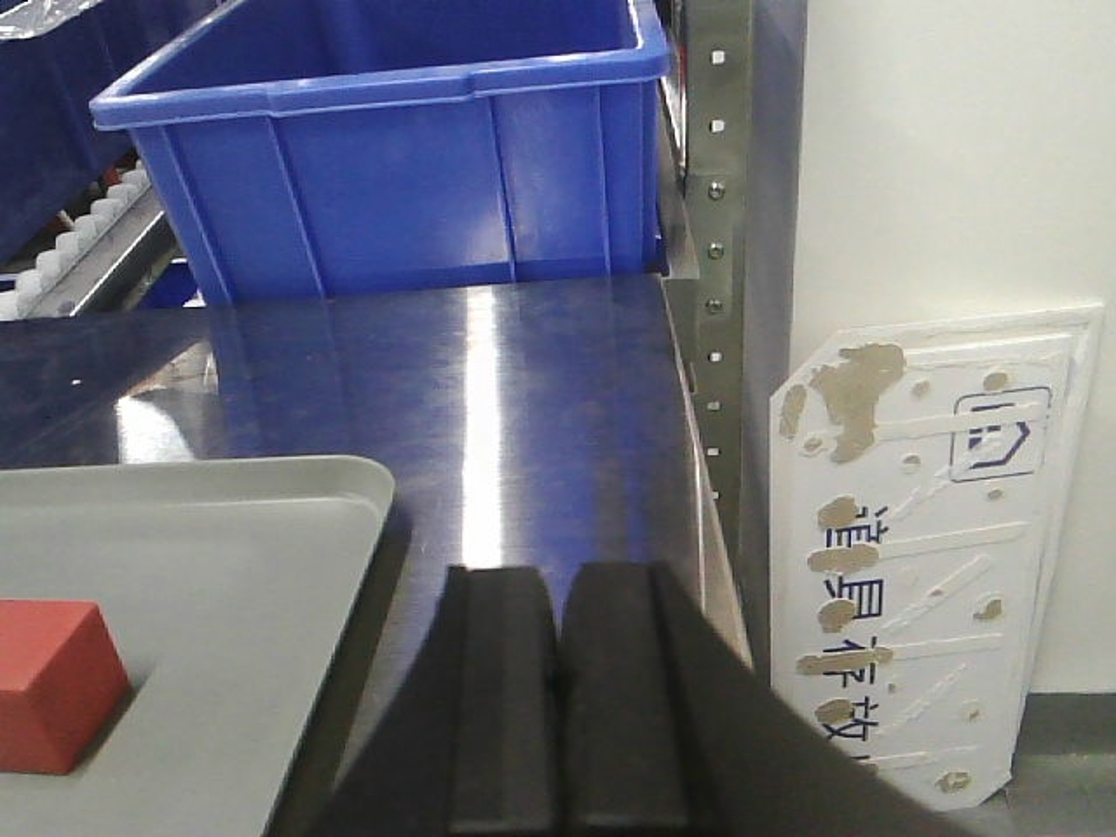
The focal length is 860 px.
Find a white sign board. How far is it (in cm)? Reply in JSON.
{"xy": [925, 525], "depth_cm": 88.8}
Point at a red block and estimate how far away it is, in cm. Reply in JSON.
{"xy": [53, 682], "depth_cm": 25.6}
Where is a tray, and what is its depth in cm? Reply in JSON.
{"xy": [176, 611], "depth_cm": 32.3}
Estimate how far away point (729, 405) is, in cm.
77.7
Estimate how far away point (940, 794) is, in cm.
104.6
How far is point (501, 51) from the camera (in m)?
0.906
